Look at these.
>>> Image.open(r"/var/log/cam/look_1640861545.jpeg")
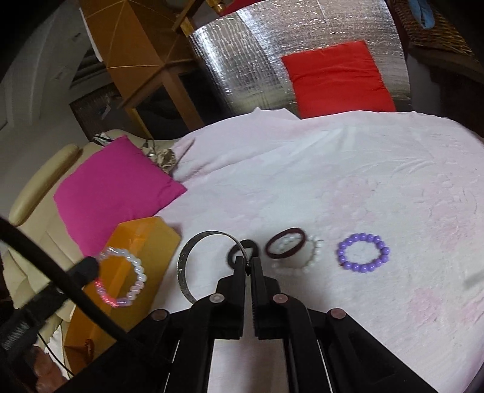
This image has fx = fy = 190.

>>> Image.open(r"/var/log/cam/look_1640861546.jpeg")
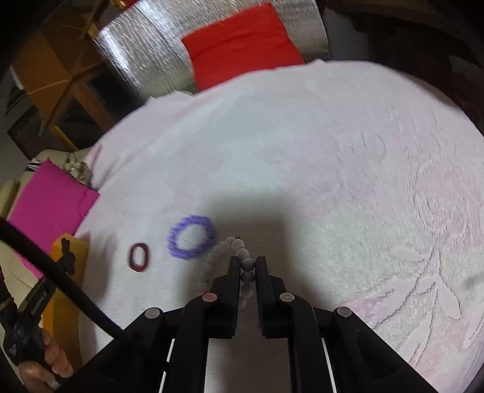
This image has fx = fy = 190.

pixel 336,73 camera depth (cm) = 29.6
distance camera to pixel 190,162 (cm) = 27.0
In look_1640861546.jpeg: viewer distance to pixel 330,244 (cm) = 13.4
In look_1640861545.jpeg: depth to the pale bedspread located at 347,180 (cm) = 26.0
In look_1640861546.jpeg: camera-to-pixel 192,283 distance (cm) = 16.2
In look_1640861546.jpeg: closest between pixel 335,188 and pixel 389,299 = pixel 389,299
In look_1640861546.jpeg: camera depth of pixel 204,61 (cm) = 51.3
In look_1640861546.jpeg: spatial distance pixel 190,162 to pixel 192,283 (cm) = 18.4
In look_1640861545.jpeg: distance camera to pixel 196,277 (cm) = 25.2
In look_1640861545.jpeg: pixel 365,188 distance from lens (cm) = 23.3
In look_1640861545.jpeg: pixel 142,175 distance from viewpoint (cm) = 47.8
